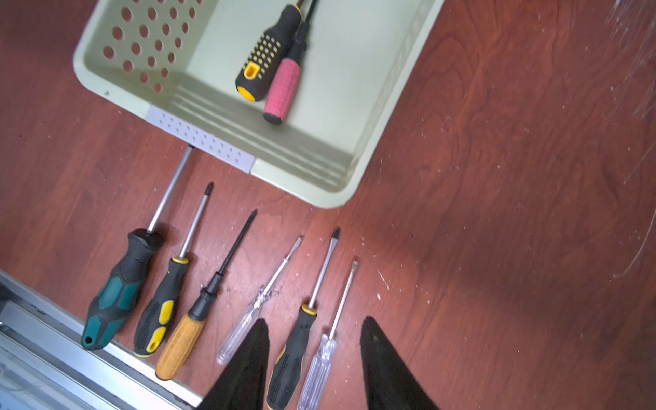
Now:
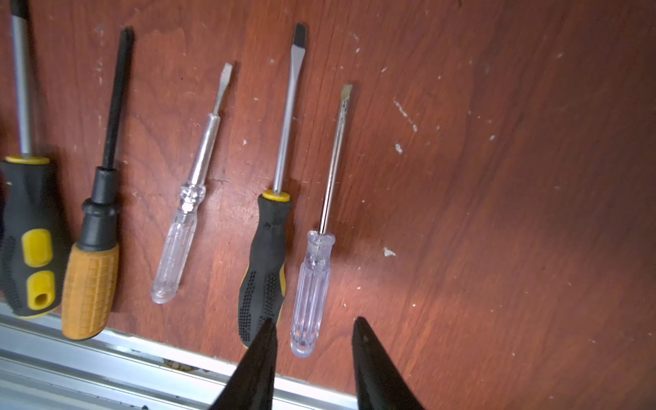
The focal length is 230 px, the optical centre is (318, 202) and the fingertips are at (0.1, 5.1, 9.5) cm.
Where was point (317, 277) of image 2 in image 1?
[322, 367]
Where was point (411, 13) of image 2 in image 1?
[389, 234]
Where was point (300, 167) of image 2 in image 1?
[324, 294]
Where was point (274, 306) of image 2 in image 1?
[295, 382]
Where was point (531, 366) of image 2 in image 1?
out of view
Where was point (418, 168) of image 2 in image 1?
[388, 310]
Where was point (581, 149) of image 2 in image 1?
[476, 318]
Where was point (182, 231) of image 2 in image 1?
[250, 319]
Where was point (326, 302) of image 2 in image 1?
[324, 388]
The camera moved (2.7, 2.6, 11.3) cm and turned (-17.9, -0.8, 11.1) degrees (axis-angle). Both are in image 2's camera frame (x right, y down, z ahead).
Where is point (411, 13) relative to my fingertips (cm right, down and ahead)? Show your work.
In image 1: (389, 234)
Lens distortion: small, but non-square pixels can throw off triangulation
Depth ≈ 10.5 cm
Right of the camera ≈ 4.2 cm
Down from the camera ≈ -8.0 cm
Offset = (right, down, depth) - fingertips = (4.2, -8.0, 10.5) - (0.1, 5.1, 9.5) = (4.1, -13.1, 1.0) cm
Between the fingers? no
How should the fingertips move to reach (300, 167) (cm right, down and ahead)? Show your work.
In image 1: (324, 294)
Lens distortion: small, but non-square pixels can throw off triangulation
Depth ≈ 12.4 cm
Right of the camera ≈ -1.0 cm
Down from the camera ≈ -1.7 cm
Offset = (right, down, depth) - fingertips = (-1.0, -1.7, 12.4) - (0.1, 5.1, 9.5) = (-1.1, -6.8, 2.9) cm
Between the fingers? no
